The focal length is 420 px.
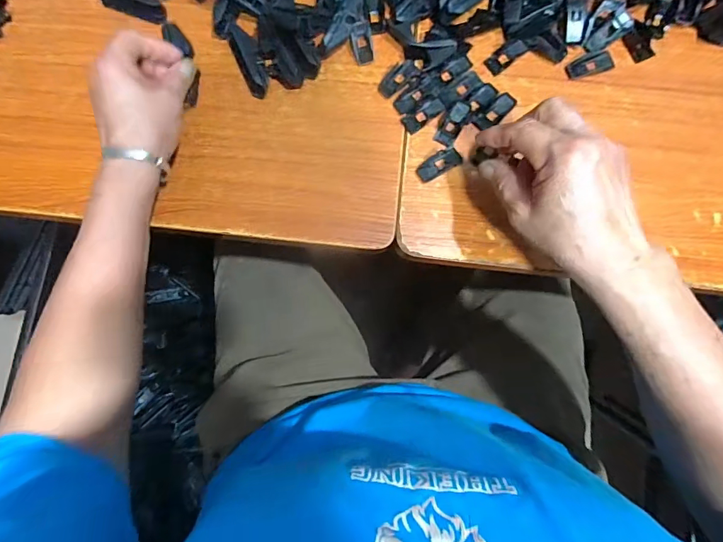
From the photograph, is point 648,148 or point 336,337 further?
point 336,337

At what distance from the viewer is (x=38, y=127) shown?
38.4 cm

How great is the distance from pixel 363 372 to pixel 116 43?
0.429 meters

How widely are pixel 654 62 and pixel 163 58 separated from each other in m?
0.451

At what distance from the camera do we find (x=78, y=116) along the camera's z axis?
390 millimetres

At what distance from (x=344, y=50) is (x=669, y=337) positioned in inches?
13.68

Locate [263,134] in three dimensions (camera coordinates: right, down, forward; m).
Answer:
(-0.094, -0.130, 0.387)

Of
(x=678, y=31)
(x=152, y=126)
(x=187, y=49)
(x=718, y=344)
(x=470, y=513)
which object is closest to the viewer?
(x=470, y=513)

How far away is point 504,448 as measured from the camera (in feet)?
0.995

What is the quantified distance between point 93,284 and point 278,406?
0.246 m

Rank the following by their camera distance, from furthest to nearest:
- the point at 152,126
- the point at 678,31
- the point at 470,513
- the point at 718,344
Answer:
the point at 678,31 > the point at 152,126 > the point at 718,344 > the point at 470,513

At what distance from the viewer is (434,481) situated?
9.95 inches

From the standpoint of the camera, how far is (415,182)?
1.273 feet

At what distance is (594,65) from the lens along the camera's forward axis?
408mm

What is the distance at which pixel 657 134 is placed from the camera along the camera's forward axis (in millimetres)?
407

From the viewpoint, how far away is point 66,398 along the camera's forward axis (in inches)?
10.22

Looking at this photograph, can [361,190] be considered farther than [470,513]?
Yes

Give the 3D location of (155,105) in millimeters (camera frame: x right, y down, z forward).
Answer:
(-165, -132, 316)

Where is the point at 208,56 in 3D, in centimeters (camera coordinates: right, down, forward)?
(-15.4, -21.3, 39.8)

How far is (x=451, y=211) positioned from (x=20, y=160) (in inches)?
16.31

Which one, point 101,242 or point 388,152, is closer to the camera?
point 101,242

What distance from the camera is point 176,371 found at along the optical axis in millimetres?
709

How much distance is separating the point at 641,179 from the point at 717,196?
0.064m
